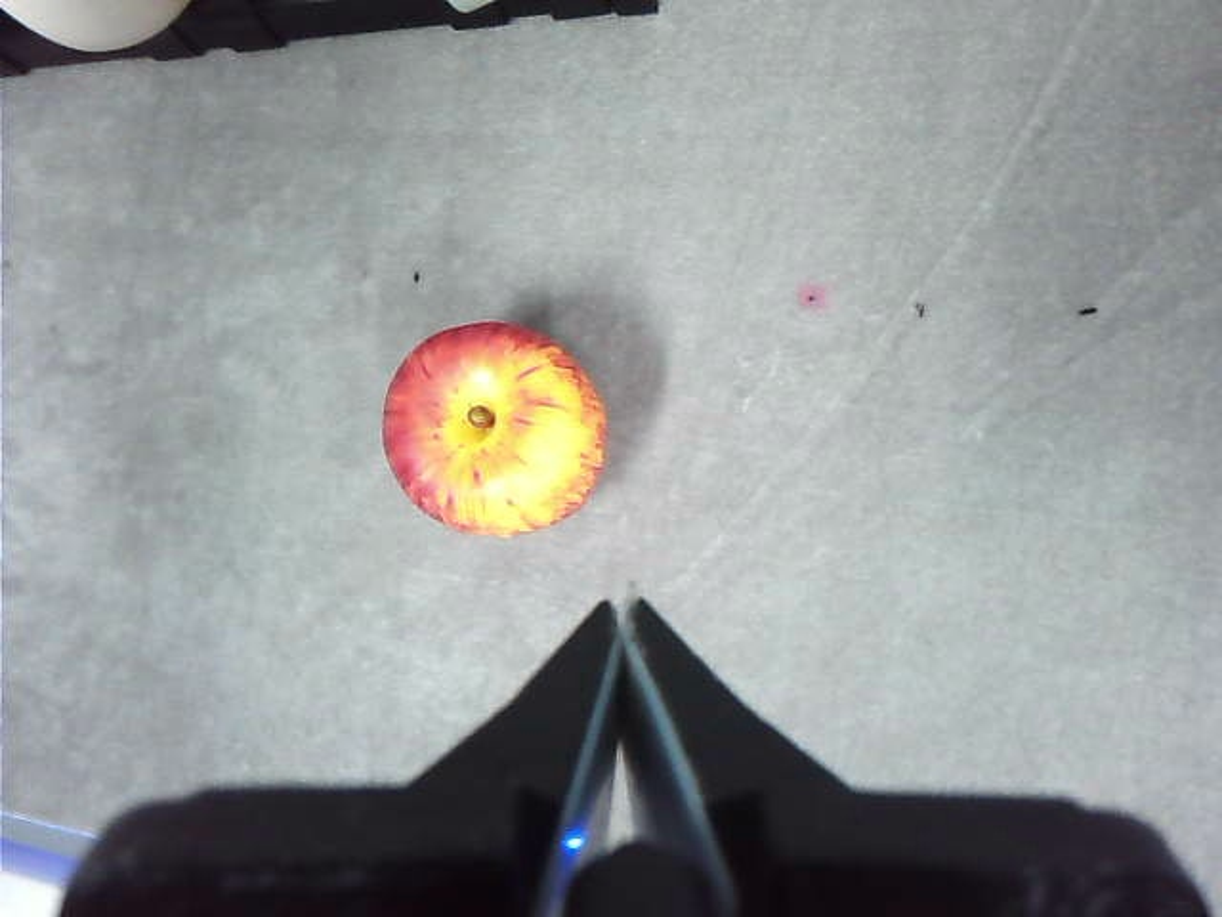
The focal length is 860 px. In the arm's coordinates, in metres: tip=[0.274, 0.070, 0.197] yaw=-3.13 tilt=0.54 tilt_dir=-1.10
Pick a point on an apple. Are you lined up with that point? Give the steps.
Apple: at (493, 419)
Where the gripper would land: (754, 583)
Error right in the image ≈ -0.079 m
Error up in the image ≈ 0.054 m
Image right, in the arm's axes = (cos(yaw), sin(yaw)) = (cos(-3.13), sin(-3.13)) = (-1.000, -0.012)
Image up, in the arm's axes = (-sin(yaw), cos(yaw)) = (0.012, -1.000)
Move = error right × image right + error up × image up = -0.079 × (-1.000, -0.012) + 0.054 × (0.012, -1.000) = (0.080, -0.053) m
Target = tip + move = (0.274, 0.070) + (0.080, -0.053) = (0.354, 0.017) m
Distance to move = √(0.080² + (-0.053)²) = 0.096 m
Lined up (within 0.02 m)? 0.096 ≥ 0.02, so no
